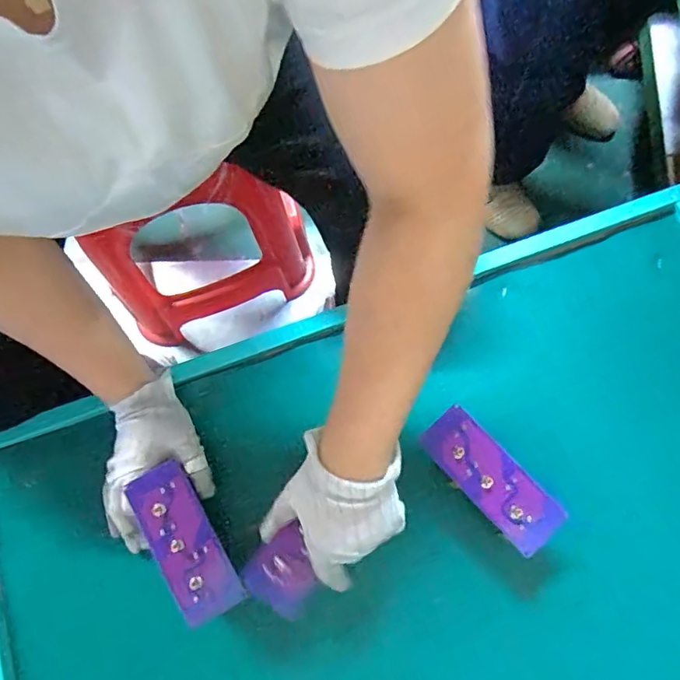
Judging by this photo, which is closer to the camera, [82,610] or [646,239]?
[82,610]

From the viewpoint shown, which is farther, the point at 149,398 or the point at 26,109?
the point at 149,398

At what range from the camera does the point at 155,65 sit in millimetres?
256

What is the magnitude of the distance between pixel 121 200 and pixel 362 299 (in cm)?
17.8

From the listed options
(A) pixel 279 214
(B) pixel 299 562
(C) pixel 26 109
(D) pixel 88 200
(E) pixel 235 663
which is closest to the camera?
(C) pixel 26 109

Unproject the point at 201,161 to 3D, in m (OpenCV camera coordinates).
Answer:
(-0.090, -0.116, 0.344)

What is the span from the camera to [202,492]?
49.8 cm

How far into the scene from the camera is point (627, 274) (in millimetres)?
641

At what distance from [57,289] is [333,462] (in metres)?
0.263

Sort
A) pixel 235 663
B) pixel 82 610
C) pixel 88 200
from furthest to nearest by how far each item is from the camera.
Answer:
pixel 235 663
pixel 82 610
pixel 88 200

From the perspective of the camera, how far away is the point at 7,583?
1.685ft

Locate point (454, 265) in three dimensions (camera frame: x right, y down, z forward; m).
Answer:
(0.074, -0.048, 0.342)

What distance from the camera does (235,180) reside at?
0.726m

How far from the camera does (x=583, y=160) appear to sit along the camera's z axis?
1.217m

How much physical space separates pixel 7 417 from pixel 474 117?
0.511m

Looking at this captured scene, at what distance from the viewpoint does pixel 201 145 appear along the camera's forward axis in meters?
0.324

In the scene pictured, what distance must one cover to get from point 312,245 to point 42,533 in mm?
750

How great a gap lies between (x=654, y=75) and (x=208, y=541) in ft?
3.986

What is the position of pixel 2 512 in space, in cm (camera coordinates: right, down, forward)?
(-34.4, 17.6, 53.8)

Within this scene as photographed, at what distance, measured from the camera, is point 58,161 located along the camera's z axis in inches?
11.23

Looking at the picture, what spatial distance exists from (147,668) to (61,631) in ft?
0.327

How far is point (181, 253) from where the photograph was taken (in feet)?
3.718

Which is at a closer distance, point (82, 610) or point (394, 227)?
point (394, 227)
